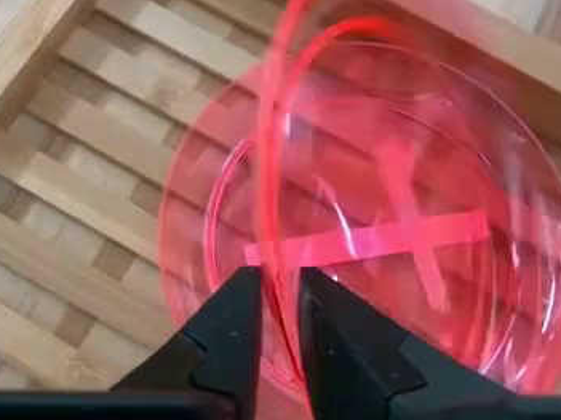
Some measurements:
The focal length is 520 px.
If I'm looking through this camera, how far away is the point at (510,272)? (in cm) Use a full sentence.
From where the picture was taken, the point at (510,272) is about 20.2 cm away.
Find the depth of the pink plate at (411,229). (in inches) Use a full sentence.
The range from the camera to the pink plate at (411,229) is 7.7 in.
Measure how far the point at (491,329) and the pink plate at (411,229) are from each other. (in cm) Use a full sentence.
Going straight from the point at (491,329) to the pink plate at (411,229) covers 4.6 cm.
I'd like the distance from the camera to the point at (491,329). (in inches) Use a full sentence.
The point at (491,329) lies at roughly 7.6 in from the camera.
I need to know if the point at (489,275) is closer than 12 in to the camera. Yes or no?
Yes.
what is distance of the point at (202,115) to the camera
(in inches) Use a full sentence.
The point at (202,115) is at a depth of 7.9 in.
